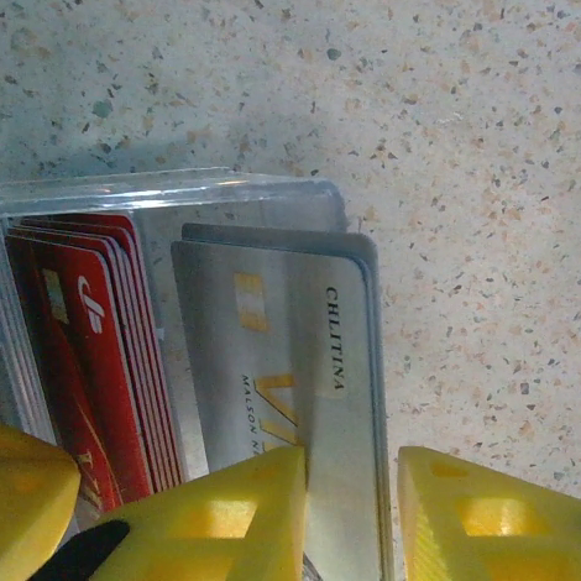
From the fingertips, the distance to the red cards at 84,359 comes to 6 cm.
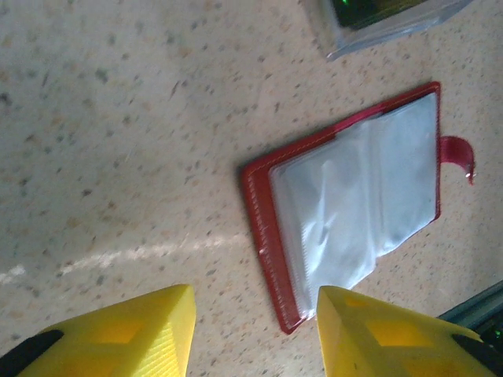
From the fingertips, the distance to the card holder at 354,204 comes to 10 cm.
